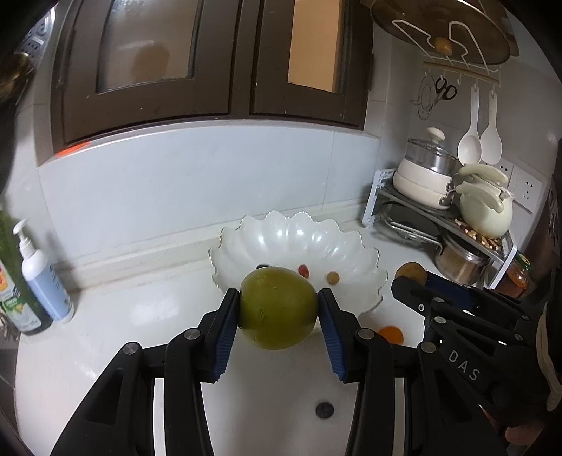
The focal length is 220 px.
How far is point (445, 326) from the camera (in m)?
0.074
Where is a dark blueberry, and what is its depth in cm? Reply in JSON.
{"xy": [324, 409], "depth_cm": 18.4}
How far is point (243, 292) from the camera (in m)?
0.107
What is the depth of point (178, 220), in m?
0.362
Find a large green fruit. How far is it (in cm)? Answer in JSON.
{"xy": [278, 309], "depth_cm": 9.5}
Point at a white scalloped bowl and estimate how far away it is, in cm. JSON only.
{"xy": [292, 235], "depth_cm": 44.7}
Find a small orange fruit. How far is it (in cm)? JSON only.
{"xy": [391, 334], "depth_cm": 25.3}
